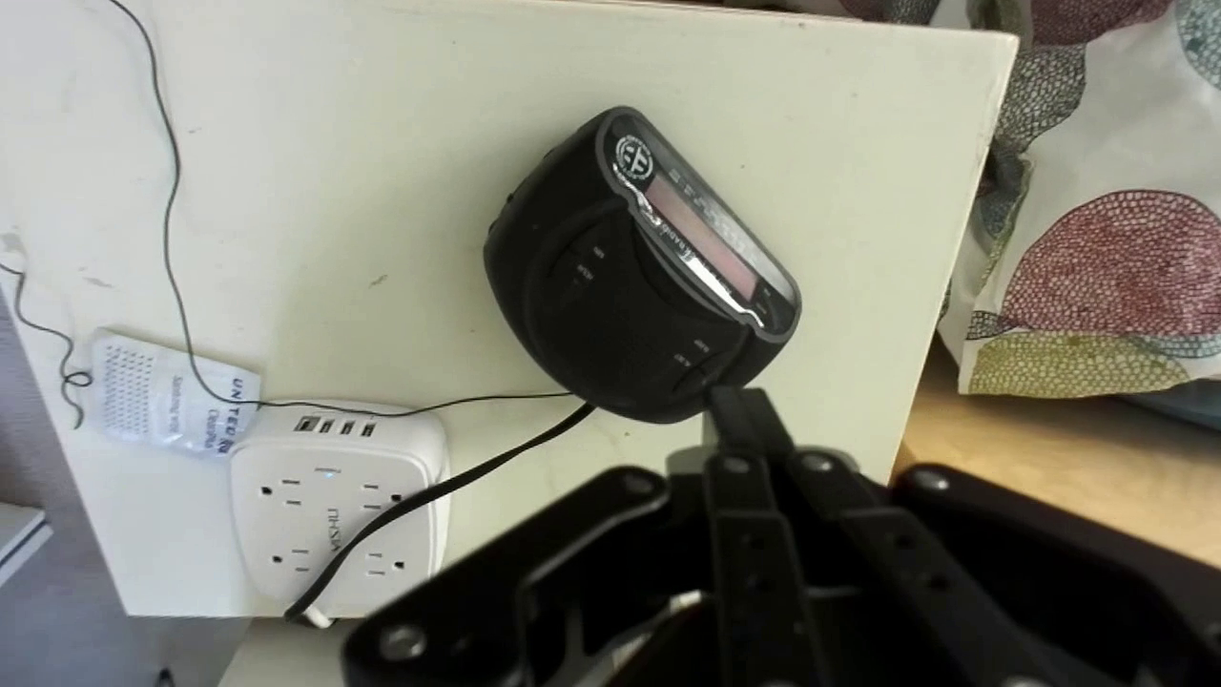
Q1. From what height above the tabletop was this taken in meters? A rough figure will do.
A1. 0.32 m.

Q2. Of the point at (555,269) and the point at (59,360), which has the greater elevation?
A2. The point at (555,269).

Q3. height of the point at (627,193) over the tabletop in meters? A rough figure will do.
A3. 0.04 m.

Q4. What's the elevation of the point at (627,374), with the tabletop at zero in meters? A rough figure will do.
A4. 0.05 m.

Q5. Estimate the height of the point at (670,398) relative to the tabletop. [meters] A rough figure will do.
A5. 0.05 m.

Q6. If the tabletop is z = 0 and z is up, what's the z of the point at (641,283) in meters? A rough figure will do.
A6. 0.05 m.

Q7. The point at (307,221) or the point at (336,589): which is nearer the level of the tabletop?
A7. The point at (307,221).

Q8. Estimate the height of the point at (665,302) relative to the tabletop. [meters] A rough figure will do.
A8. 0.05 m.

